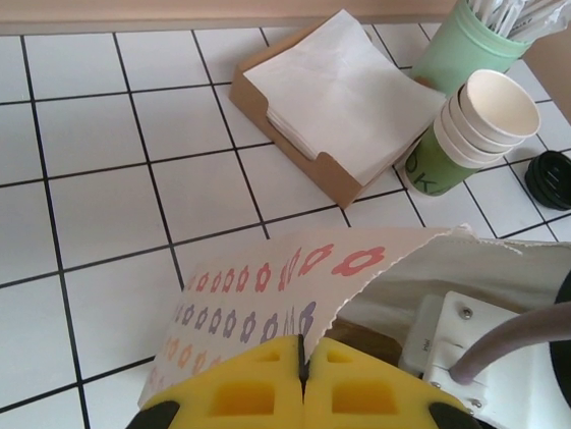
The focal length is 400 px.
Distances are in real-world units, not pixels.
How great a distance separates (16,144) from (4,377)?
0.741ft

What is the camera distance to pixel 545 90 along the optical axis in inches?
27.92

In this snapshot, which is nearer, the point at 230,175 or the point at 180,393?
the point at 180,393

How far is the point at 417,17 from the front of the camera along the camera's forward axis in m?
0.70

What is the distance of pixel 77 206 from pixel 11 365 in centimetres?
14.9

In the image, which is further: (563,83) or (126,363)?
(563,83)

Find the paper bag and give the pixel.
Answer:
(280,279)

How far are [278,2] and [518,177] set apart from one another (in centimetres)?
44.7

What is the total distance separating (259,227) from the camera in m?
0.44

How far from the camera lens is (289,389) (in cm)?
6.9

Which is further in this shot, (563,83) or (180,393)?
(563,83)

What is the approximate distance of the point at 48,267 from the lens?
37.2cm

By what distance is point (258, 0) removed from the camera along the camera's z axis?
588 millimetres

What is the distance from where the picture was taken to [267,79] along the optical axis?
0.48 meters

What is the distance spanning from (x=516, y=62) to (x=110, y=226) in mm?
741

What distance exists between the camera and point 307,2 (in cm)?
62.3

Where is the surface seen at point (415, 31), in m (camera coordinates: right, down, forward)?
(0.225, -0.317, 0.682)

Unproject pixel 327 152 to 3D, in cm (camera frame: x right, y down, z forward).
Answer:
(4.8, -7.1, 45.9)
